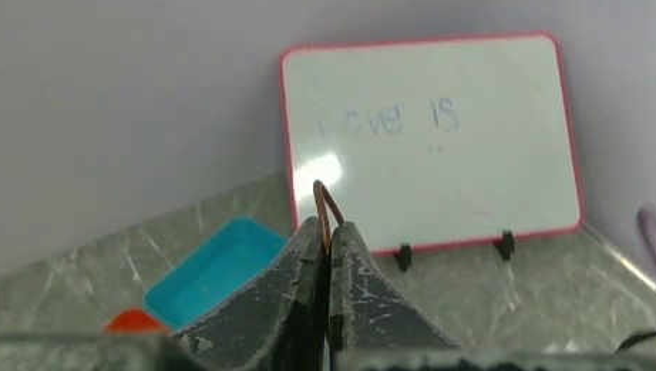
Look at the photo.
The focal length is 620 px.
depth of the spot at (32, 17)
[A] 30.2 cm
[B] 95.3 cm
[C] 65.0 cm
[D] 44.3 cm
[C] 65.0 cm
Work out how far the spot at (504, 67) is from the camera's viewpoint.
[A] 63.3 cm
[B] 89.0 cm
[B] 89.0 cm
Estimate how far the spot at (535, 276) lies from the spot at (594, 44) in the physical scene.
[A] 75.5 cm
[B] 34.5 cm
[B] 34.5 cm
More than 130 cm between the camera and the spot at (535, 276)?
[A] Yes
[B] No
[B] No
